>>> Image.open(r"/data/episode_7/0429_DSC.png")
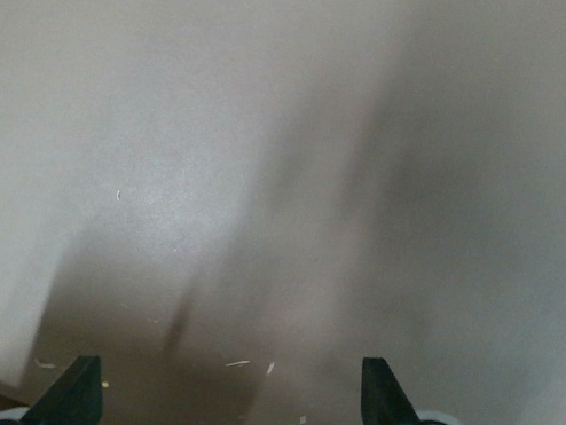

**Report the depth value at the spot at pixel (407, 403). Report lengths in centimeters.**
12.1 centimetres

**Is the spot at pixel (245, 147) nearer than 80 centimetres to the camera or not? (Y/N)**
Y

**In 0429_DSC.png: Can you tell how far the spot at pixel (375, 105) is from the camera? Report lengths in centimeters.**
30.8 centimetres

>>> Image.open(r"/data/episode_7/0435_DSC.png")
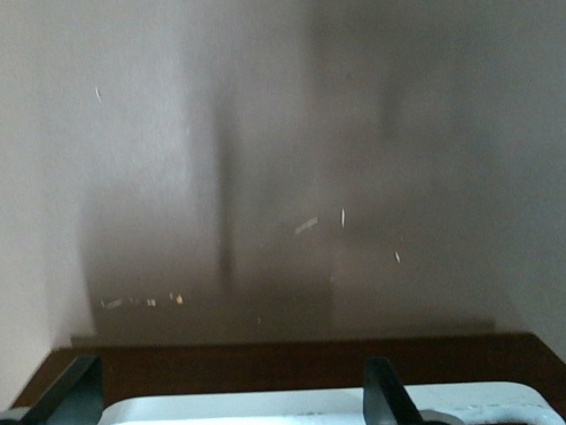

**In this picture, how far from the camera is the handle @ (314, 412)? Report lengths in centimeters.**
16.1 centimetres

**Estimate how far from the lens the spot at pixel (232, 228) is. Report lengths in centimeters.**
28.7 centimetres

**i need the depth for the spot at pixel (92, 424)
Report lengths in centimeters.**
14.2 centimetres

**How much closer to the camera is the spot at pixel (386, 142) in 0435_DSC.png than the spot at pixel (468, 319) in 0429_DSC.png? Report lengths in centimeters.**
5.7 centimetres

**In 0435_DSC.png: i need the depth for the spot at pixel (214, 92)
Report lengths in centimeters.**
25.9 centimetres

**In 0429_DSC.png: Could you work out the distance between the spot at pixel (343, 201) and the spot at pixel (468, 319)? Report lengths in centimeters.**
12.8 centimetres

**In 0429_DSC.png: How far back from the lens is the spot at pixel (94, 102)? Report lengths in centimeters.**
29.8 centimetres

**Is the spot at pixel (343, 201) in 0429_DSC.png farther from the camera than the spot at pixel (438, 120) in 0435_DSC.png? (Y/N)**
Y

